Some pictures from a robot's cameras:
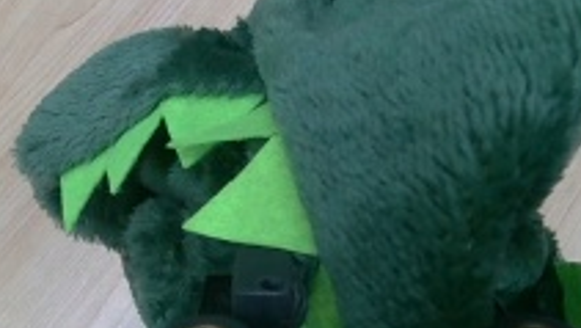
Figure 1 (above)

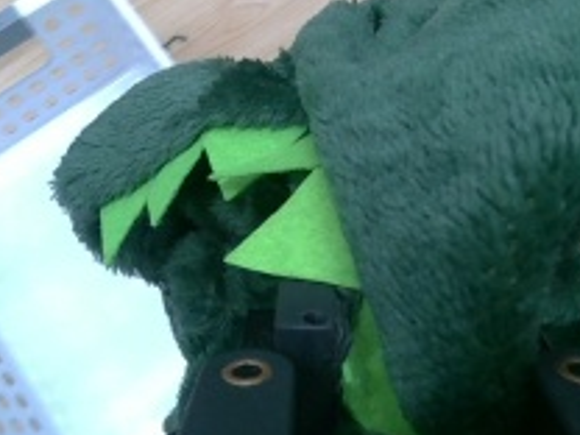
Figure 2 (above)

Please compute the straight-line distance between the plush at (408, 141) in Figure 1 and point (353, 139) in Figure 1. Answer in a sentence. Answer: The direct distance between the plush at (408, 141) in Figure 1 and point (353, 139) in Figure 1 works out to 0.3 in.
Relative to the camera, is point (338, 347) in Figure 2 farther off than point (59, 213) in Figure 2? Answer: no
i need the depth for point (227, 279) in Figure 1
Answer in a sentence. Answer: The camera is separated from point (227, 279) in Figure 1 by 3.6 in.
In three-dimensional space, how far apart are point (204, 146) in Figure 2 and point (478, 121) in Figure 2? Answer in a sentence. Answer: The distance from point (204, 146) in Figure 2 to point (478, 121) in Figure 2 is 1.8 in.
